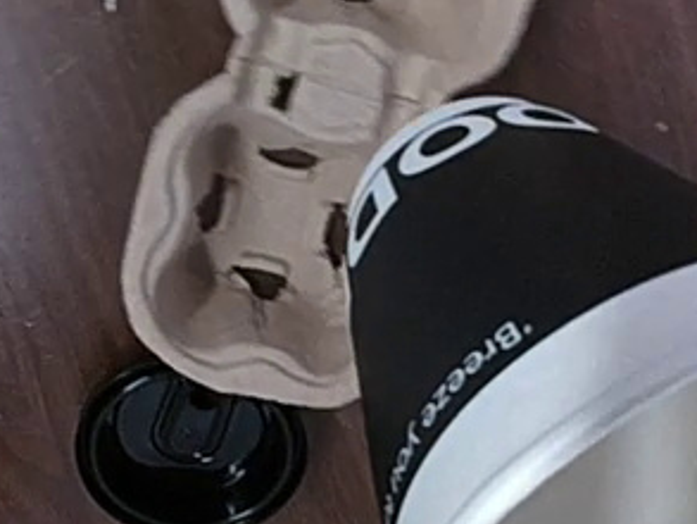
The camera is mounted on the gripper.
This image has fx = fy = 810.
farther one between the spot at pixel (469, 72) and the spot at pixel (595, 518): spot at pixel (469, 72)
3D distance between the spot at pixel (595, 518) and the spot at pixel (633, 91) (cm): 23
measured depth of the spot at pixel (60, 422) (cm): 31
